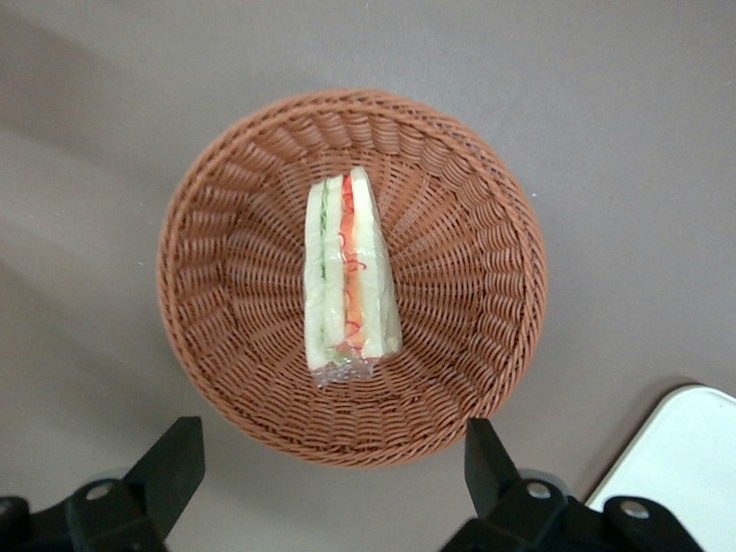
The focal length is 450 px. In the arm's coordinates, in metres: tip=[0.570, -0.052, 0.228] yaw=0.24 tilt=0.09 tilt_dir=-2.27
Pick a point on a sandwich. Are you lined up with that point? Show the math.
Sandwich: pixel (350, 277)
Going straight down, the gripper lands at: (362, 330)
Error right in the picture ≈ -0.010 m
Error up in the picture ≈ 0.028 m
Picture right, in the arm's axes = (cos(yaw), sin(yaw)) = (cos(0.24), sin(0.24)) = (0.971, 0.238)
Picture up, in the arm's axes = (-sin(yaw), cos(yaw)) = (-0.238, 0.971)
Move = error right * picture right + error up * picture up = -0.010 * (0.971, 0.238) + 0.028 * (-0.238, 0.971) = (-0.016, 0.025) m
Target = tip + move = (0.570, -0.052) + (-0.016, 0.025) = (0.554, -0.027) m
Distance to move = sqrt((-0.016)^2 + 0.025^2) = 0.030 m
Lined up (within 0.02 m)? 0.030 >= 0.02, so no
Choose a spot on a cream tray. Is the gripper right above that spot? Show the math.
Cream tray: pixel (679, 461)
Going straight down, the gripper lands at: (362, 330)
Error right in the picture ≈ 0.278 m
Error up in the picture ≈ -0.167 m
Picture right, in the arm's axes = (cos(yaw), sin(yaw)) = (cos(0.24), sin(0.24)) = (0.971, 0.238)
Picture up, in the arm's axes = (-sin(yaw), cos(yaw)) = (-0.238, 0.971)
Move = error right * picture right + error up * picture up = 0.278 * (0.971, 0.238) + (-0.167) * (-0.238, 0.971) = (0.310, -0.096) m
Target = tip + move = (0.570, -0.052) + (0.310, -0.096) = (0.880, -0.148) m
Distance to move = sqrt(0.310^2 + (-0.096)^2) = 0.325 m
Lined up (within 0.02 m)? 0.325 >= 0.02, so no
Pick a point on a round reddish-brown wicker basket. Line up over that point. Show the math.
Round reddish-brown wicker basket: pixel (483, 219)
Going straight down, the gripper lands at: (362, 330)
Error right in the picture ≈ 0.085 m
Error up in the picture ≈ 0.058 m
Picture right, in the arm's axes = (cos(yaw), sin(yaw)) = (cos(0.24), sin(0.24)) = (0.971, 0.238)
Picture up, in the arm's axes = (-sin(yaw), cos(yaw)) = (-0.238, 0.971)
Move = error right * picture right + error up * picture up = 0.085 * (0.971, 0.238) + 0.058 * (-0.238, 0.971) = (0.069, 0.077) m
Target = tip + move = (0.570, -0.052) + (0.069, 0.077) = (0.639, 0.025) m
Distance to move = sqrt(0.069^2 + 0.077^2) = 0.103 m
Lined up to begin with (within 0.02 m)? 0.103 >= 0.02, so no
